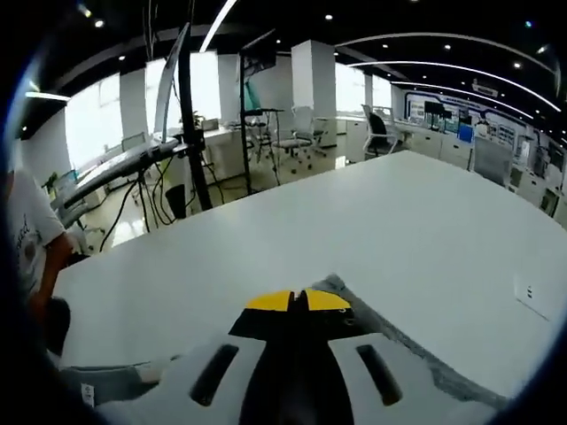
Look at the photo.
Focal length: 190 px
> Could you figure out which of pixel (148,308) and pixel (423,95) is farther away?
pixel (423,95)
> Using depth, how far is the towel located at (341,287) from pixel (253,280)? Give it in mm.
85 mm
> distance camera the towel located at (341,287)
Give it in mm.
160 mm
> what's the real distance pixel (135,199) to pixel (163,250)
Give it in mm.
3144 mm
> Estimate, in the real 3D scene, the distance from pixel (333,277) to pixel (148,308). Give it in mm.
197 mm
